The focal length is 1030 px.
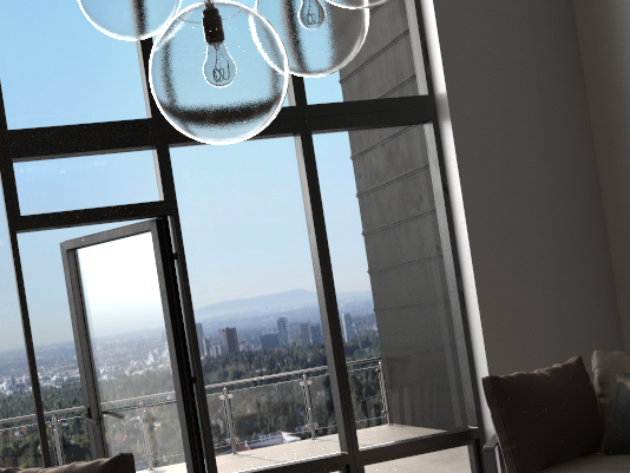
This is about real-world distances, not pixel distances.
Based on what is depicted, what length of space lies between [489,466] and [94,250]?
2.73 meters

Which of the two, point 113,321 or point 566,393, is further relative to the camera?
point 113,321

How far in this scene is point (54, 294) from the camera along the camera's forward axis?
22.3 metres

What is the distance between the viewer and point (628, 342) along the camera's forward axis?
6.40 m

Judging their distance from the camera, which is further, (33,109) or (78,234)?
(78,234)

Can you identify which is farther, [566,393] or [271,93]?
[566,393]

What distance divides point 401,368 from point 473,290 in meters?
0.64

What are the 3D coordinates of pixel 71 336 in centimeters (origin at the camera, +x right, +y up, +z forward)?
(-531, -219, 2227)

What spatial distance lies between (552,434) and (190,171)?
252cm

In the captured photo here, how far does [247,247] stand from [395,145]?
1.14m

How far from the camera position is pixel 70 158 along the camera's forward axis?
5.75 metres

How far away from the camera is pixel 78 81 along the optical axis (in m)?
5.82

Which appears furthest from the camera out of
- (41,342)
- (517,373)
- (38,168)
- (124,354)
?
(41,342)

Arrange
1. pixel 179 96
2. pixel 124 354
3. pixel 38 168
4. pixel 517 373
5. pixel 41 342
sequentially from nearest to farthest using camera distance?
1. pixel 179 96
2. pixel 517 373
3. pixel 38 168
4. pixel 124 354
5. pixel 41 342

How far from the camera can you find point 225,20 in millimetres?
1692

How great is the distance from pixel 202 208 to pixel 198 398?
1090mm

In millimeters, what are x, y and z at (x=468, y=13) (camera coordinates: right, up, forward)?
(921, 1328, 6360)

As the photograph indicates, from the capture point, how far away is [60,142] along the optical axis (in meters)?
5.64

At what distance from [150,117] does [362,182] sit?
1.34m

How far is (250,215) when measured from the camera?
605 cm

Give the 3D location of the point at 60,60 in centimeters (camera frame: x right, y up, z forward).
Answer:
(-141, 97, 580)

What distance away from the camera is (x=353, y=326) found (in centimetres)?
617

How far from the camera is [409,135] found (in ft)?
21.1
